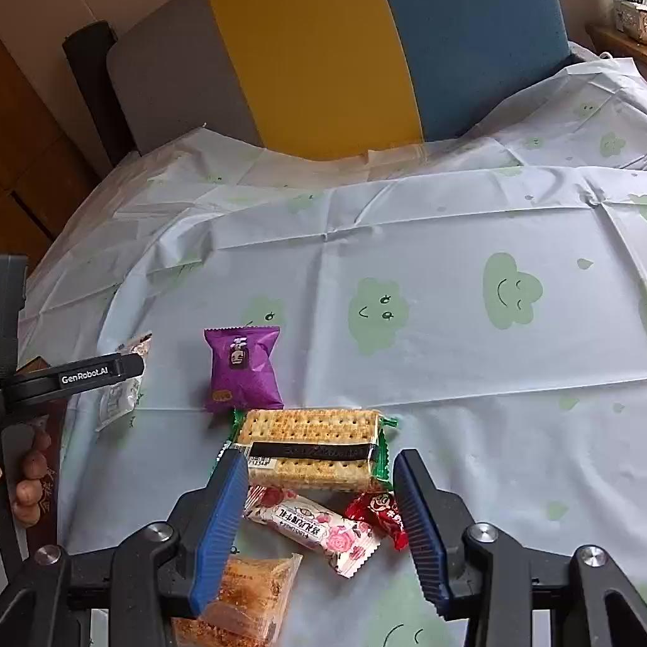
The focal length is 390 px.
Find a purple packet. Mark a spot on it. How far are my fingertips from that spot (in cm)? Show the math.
Where the fingertips would meet: at (322, 461), depth ≈ 12.9 cm
Purple packet: at (242, 382), depth ≈ 24.9 cm
Forward = object depth − fingertip depth = 24.9 − 12.9 = 12.0 cm
Right of the fingertips ≈ -5.2 cm
Down from the fingertips ≈ -1.8 cm
Total distance = √(forward² + right² + down²) = √(12.0² + (-5.2)² + (-1.8)²) = 13.2 cm
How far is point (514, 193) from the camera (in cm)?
29.3
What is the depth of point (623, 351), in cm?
19.2
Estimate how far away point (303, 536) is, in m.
0.186
